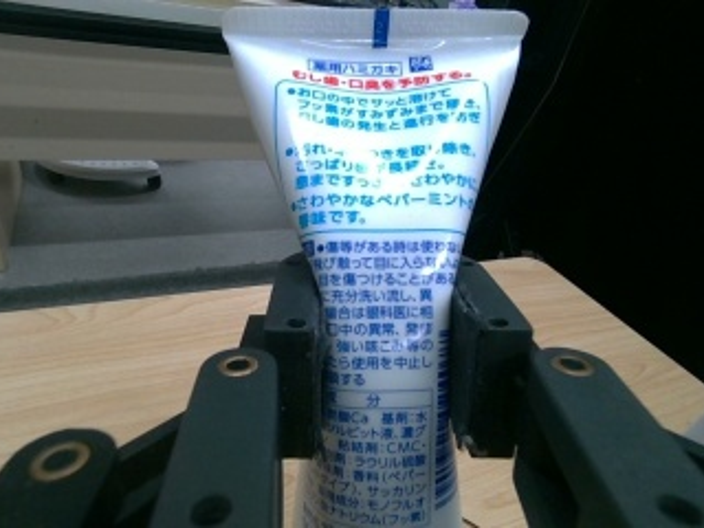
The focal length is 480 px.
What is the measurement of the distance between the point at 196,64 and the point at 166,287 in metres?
0.568

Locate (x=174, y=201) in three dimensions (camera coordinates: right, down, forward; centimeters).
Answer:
(-61.9, -21.9, 163.5)

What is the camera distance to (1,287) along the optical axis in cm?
111.9

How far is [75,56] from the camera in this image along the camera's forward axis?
1017 millimetres

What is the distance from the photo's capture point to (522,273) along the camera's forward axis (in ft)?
1.801

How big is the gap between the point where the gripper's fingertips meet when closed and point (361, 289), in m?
0.026

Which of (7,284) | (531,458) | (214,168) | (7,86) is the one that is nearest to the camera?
(531,458)

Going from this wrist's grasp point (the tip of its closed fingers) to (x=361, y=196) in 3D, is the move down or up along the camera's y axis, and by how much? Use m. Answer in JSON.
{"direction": "up", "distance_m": 0.020}

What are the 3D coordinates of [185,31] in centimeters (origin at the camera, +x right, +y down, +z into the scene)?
(-34.6, -48.3, 97.2)

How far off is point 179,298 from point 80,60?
3.018ft

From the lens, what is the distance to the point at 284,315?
7.9 centimetres

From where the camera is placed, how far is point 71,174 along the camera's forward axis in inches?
59.77

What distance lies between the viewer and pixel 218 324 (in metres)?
0.379

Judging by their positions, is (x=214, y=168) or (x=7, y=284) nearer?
(x=7, y=284)

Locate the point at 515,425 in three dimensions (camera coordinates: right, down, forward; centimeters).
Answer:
(2.7, 2.7, 8.0)

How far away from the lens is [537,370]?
71 millimetres

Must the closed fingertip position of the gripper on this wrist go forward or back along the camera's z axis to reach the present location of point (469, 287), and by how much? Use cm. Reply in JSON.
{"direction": "back", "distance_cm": 2.2}

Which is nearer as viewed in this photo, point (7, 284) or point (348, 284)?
point (348, 284)

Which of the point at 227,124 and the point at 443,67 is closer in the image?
the point at 443,67

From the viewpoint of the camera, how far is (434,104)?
89 mm

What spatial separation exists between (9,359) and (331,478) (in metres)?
0.314

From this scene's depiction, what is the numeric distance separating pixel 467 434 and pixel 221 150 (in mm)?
1315

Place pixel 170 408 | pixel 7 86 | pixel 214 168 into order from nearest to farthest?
pixel 170 408
pixel 7 86
pixel 214 168

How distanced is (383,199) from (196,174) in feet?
6.224

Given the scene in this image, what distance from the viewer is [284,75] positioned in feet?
0.292

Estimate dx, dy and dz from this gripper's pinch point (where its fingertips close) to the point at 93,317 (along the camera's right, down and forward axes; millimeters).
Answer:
(-201, 34, 240)

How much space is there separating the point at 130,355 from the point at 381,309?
0.300m
